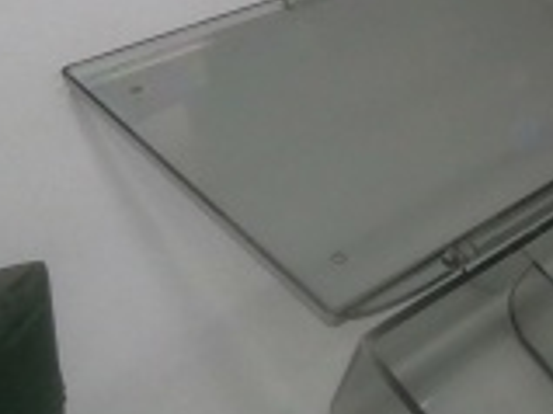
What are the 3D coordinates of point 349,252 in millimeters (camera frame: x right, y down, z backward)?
(20, 13, -207)

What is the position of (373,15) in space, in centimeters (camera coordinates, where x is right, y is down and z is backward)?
(3.5, -6.7, -26.9)

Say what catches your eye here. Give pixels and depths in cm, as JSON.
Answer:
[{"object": "lid", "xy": [412, 92], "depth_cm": 24.9}]

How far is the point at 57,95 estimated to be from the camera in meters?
0.224

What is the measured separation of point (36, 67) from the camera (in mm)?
229

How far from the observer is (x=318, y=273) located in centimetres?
20.2

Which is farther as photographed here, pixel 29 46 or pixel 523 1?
pixel 523 1

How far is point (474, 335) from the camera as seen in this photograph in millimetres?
195

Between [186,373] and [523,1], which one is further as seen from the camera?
[523,1]

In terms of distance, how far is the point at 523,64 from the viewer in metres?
0.268

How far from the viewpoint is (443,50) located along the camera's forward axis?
10.42 inches

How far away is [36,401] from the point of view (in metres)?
0.087

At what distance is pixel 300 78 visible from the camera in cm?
24.5

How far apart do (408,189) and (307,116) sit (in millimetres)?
39

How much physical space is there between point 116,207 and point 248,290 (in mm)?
42

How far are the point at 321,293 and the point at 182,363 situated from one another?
41mm

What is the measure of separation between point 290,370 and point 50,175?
0.275 ft

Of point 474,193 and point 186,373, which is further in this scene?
point 474,193
